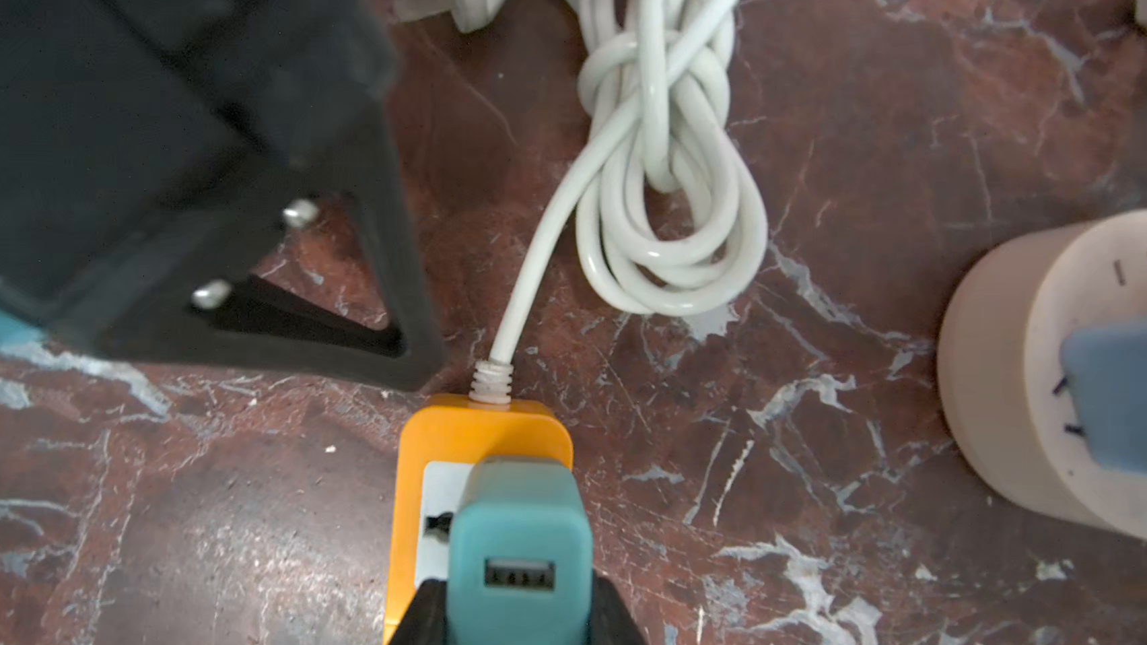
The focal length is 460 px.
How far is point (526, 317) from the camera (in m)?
0.148
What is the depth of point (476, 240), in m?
0.165
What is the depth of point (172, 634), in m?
0.152
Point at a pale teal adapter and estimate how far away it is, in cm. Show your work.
Position in the image: (519, 588)
Endpoints: (447, 596), (590, 601)
Span in pixels = sqrt((590 - 447)^2 + (601 - 596)^2) = 143 px
True span: about 2.5 cm
Distance from the camera = focal length * true span / span in pixels = 460 * 2.5 / 143 = 8.0 cm
